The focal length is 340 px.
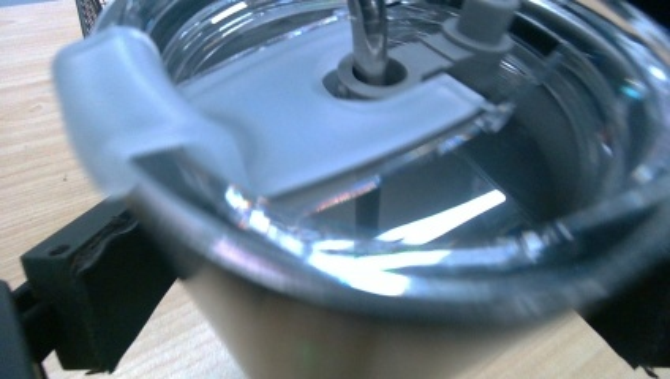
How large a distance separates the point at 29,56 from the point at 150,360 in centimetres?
32.3

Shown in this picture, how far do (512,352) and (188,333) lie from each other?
0.550 ft

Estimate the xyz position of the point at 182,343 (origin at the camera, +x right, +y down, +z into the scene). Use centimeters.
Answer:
(-7.7, 7.8, 17.2)

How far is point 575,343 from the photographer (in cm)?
18.0

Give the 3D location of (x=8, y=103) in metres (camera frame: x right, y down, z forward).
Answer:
(-0.264, -0.070, 0.276)

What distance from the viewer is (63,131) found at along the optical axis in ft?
0.851

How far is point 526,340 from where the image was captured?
0.180 meters

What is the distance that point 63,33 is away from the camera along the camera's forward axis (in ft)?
1.126

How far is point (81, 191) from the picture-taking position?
0.742ft

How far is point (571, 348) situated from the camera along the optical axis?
7.04 inches

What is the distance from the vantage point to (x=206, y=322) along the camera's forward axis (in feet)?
0.586

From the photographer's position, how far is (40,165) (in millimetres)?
238

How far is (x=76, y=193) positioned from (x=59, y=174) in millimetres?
25

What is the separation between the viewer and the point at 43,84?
293 mm

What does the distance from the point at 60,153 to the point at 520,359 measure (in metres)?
0.322

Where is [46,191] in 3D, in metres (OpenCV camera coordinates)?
(-0.191, 0.001, 0.225)
